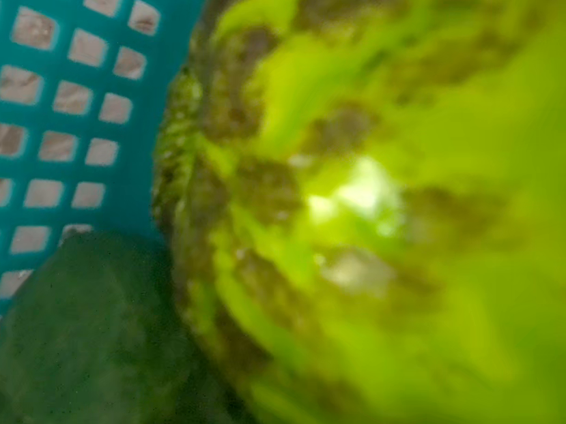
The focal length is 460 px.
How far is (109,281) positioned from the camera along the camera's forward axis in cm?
7.6

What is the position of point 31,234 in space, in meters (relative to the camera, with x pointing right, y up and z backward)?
(-0.057, -0.006, -0.096)

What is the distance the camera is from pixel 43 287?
0.260 ft

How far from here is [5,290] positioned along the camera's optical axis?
0.312 ft

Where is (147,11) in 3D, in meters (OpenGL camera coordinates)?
(-0.032, 0.045, -0.101)

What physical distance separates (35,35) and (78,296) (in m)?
0.048

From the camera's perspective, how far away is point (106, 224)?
11.3 cm

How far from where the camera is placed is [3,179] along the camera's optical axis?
8.7cm

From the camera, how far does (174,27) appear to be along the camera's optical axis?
0.350 feet

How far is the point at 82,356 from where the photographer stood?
7.1 cm

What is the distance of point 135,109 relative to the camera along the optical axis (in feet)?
0.353

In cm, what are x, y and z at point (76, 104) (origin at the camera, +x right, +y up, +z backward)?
(-4.6, 2.2, -9.3)

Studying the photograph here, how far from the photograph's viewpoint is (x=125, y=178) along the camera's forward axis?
0.372ft
